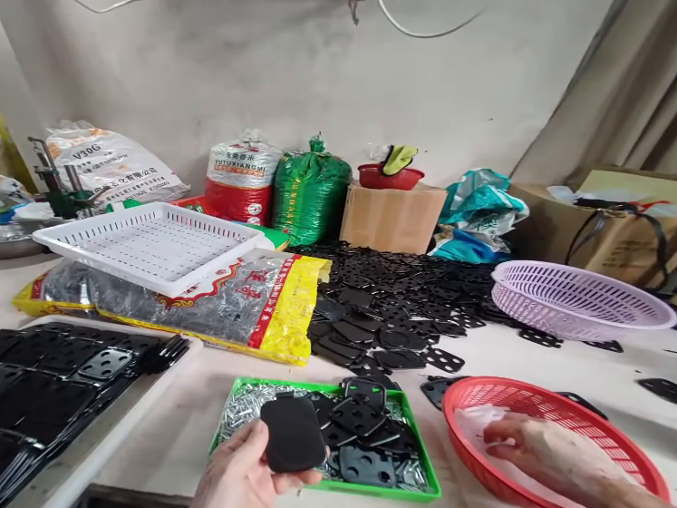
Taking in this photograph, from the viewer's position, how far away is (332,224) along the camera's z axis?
4.062 ft

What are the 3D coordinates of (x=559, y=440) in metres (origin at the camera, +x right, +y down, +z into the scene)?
(0.219, 0.250, 0.311)

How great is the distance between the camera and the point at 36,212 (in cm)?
96.4

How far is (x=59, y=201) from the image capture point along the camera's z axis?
81.8 cm

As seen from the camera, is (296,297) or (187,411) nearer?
(187,411)

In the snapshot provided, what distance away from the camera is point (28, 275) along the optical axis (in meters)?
0.65

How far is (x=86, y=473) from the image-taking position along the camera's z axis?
21.1 centimetres

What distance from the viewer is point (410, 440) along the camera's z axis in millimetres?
342

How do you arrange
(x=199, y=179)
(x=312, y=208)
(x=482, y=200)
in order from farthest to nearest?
(x=199, y=179) → (x=312, y=208) → (x=482, y=200)

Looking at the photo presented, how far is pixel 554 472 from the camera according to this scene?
283mm

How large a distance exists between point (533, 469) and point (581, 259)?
841 mm

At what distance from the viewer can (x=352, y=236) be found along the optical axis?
3.592 feet

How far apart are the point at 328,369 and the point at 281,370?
0.08 metres

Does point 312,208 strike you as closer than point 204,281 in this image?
No

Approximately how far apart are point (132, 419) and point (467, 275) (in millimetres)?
930

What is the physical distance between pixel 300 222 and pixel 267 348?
0.79m

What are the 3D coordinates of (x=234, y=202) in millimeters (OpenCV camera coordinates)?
(-434, -285, 1162)

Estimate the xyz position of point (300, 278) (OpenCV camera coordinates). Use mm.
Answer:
(-81, 67, 582)

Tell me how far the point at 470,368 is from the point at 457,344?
0.253 ft

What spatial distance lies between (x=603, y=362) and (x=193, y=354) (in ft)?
2.59

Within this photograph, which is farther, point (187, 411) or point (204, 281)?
point (204, 281)

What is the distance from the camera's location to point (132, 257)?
20.95 inches

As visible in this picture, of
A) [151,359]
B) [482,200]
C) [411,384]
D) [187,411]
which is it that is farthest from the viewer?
[482,200]
